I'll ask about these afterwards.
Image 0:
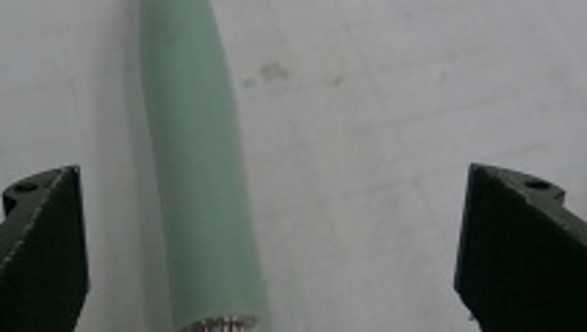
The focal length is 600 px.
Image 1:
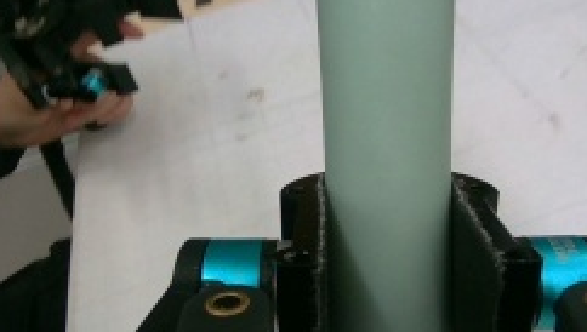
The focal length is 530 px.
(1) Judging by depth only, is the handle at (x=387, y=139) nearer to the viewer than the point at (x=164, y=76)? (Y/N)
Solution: Y
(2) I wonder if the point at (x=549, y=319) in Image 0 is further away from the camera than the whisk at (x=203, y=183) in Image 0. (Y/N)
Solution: N
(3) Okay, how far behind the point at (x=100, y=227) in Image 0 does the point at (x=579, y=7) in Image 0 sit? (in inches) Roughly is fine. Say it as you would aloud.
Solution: three inches
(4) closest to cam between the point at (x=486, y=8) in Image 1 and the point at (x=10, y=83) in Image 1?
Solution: the point at (x=10, y=83) in Image 1
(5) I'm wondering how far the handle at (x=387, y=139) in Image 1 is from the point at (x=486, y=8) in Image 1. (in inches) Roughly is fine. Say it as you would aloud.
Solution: nineteen inches
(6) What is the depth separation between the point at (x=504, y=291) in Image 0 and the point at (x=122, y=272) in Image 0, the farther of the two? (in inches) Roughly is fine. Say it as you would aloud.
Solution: three inches
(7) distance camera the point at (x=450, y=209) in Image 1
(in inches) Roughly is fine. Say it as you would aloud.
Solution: four inches
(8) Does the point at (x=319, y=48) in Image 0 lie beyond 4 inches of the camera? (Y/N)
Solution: Y
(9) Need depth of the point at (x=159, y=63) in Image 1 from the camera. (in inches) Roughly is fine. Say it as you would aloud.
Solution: twenty-three inches
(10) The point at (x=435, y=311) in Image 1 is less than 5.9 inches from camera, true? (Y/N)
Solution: Y
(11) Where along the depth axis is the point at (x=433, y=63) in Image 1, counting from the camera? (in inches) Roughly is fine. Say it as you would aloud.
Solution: four inches
